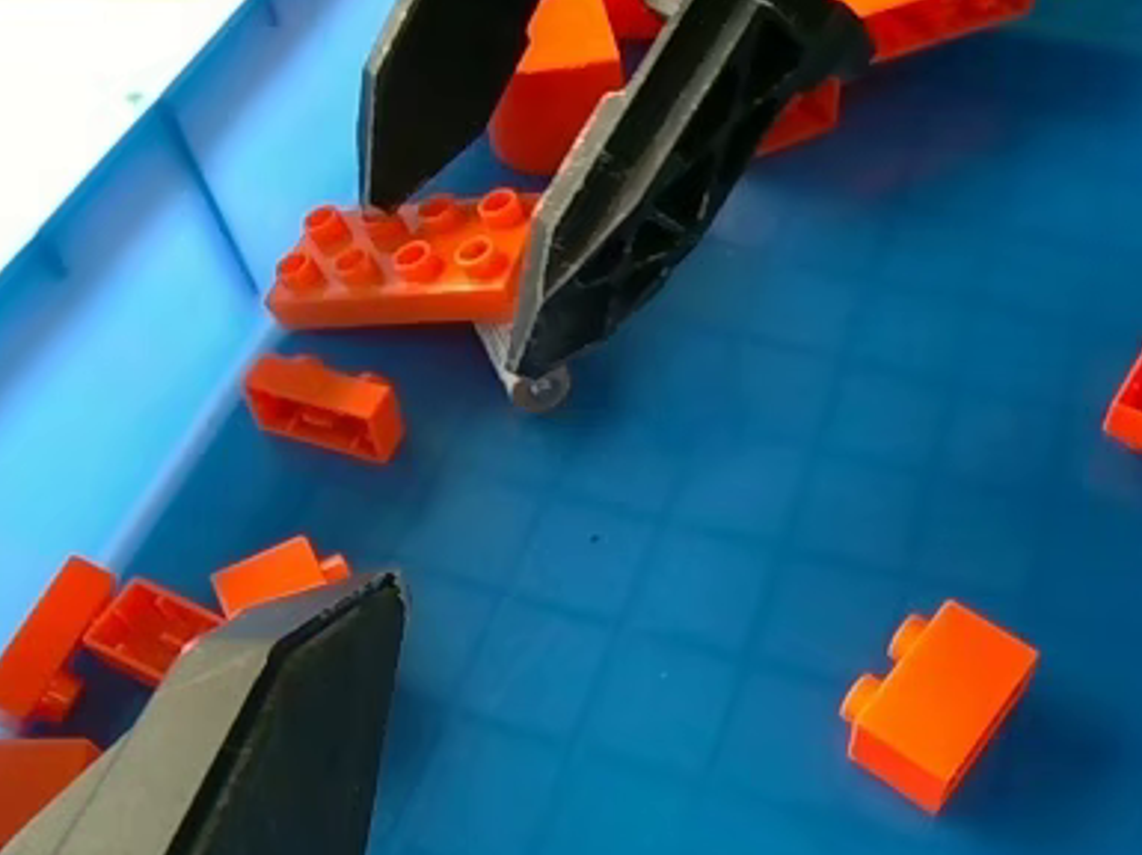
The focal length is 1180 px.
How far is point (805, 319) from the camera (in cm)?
26.2
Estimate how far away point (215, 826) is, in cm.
6.6
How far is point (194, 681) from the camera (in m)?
0.076
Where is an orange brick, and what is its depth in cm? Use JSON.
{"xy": [923, 725], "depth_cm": 19.0}
